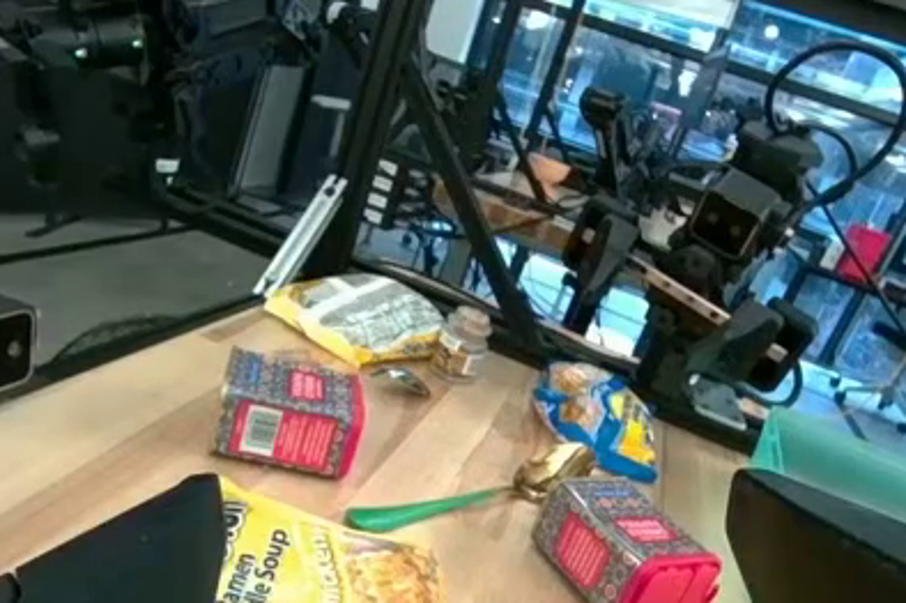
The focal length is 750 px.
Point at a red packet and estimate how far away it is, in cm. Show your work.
Location: (288, 426)
Edge pixels: (223, 400), (361, 428)
Span in pixels = sqrt((361 - 223)^2 + (428 - 400)^2) = 141 px
Real span ≈ 7.7 cm
Depth = focal length * real span / span in pixels = 750 * 7.7 / 141 = 41.0 cm
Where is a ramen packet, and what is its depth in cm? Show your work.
Location: (592, 410)
Edge pixels: (546, 373), (656, 457)
Span in pixels = sqrt((656 - 546)^2 + (457 - 373)^2) = 138 px
Real span ≈ 11.0 cm
Depth = focal length * real span / span in pixels = 750 * 11.0 / 138 = 59.8 cm
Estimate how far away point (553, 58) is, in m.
2.90
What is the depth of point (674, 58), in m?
3.92
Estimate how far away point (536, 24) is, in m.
3.14
